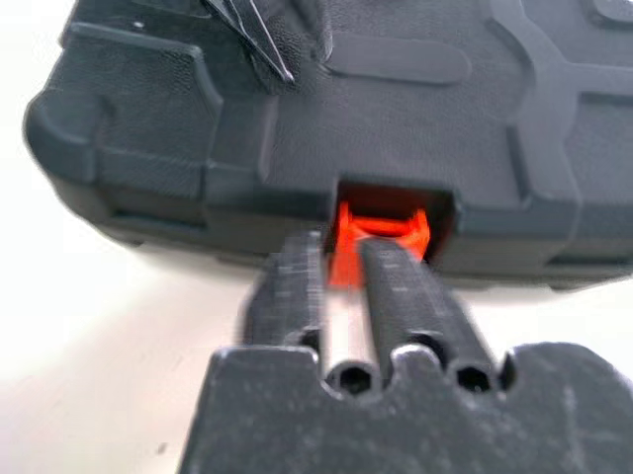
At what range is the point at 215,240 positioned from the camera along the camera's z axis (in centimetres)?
13.1

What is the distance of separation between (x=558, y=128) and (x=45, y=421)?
19.8cm

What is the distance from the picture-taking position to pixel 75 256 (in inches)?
6.23

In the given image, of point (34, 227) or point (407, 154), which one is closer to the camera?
point (407, 154)

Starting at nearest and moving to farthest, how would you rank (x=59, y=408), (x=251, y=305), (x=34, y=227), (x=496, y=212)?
1. (x=251, y=305)
2. (x=496, y=212)
3. (x=59, y=408)
4. (x=34, y=227)

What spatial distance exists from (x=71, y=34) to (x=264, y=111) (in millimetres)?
75

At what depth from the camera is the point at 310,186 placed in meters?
0.110

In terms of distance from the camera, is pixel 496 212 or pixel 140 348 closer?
pixel 496 212

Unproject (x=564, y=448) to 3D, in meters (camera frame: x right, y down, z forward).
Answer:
(0.028, 0.023, 0.043)

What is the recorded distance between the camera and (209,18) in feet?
0.444

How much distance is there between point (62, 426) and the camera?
0.440 feet

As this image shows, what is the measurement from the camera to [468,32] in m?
0.142

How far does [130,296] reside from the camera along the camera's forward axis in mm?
154

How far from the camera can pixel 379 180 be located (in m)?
0.111

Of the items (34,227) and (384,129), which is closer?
(384,129)

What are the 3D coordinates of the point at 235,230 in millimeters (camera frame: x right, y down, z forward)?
(-24, -2, 123)

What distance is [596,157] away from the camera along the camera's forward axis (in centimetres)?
12.1

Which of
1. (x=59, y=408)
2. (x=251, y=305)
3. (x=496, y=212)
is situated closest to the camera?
(x=251, y=305)

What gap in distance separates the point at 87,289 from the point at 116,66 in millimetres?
85

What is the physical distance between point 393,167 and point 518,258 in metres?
0.051

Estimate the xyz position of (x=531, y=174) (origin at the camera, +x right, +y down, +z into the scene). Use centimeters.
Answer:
(6.6, -1.9, 11.6)

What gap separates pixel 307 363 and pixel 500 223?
83mm
